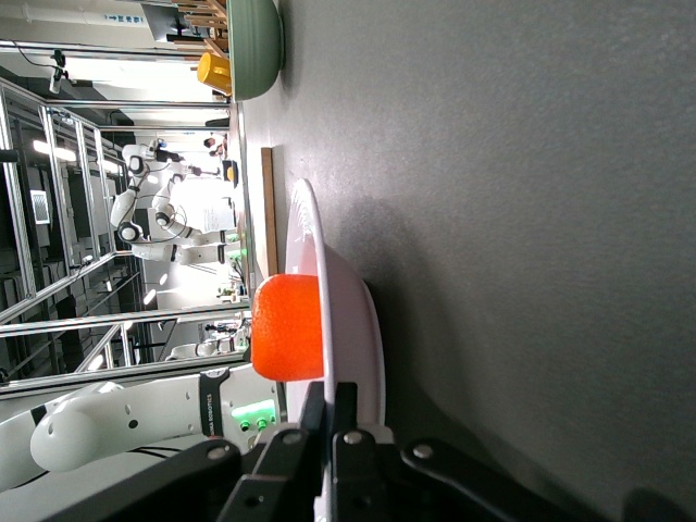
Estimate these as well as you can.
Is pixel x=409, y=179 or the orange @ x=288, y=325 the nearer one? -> pixel x=409, y=179
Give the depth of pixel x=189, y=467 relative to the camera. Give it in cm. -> 10.3
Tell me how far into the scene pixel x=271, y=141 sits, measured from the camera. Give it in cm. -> 63.7
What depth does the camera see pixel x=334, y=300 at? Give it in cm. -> 16.7
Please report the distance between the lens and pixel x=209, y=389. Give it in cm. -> 76.4
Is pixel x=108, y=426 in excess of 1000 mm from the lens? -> No.
